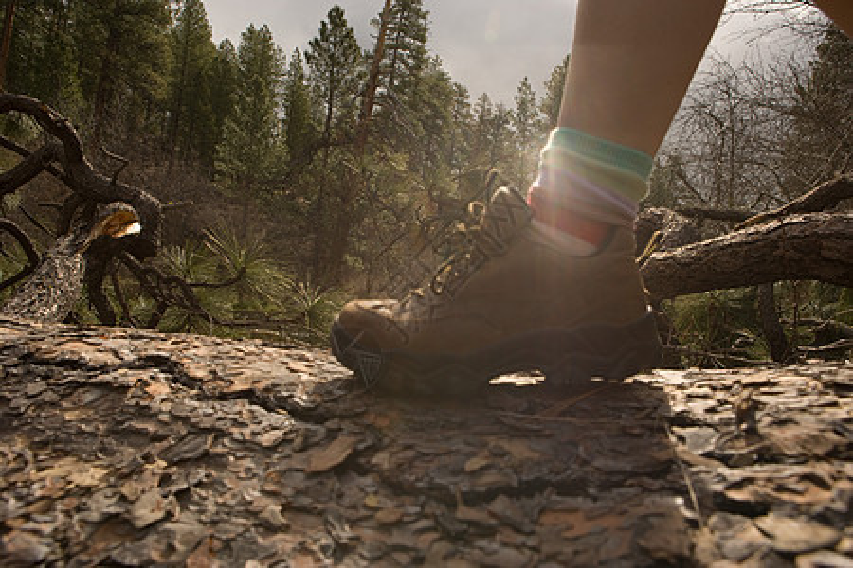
I'd like the distance from the camera to the boot sole. Round it.

about 19 in

please estimate depth for the striped sock
Round it.

about 19 in

What distance separates the hiking boot at 507,313 from the camera? Round it.

about 20 in

Let me know the depth of the sock cuff. Round it.

about 18 in

